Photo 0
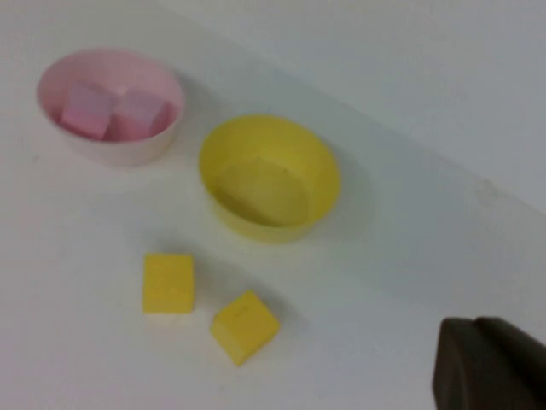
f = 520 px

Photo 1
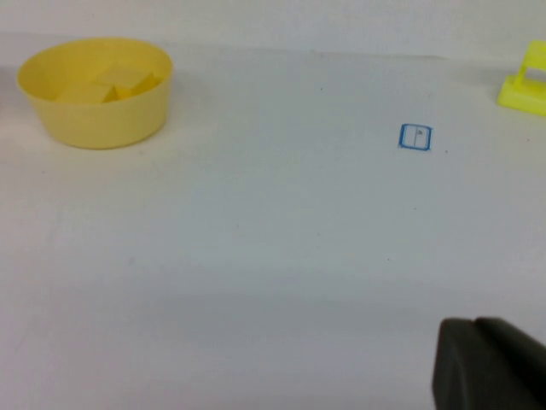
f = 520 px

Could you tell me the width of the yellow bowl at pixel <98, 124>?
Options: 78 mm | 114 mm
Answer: 114 mm
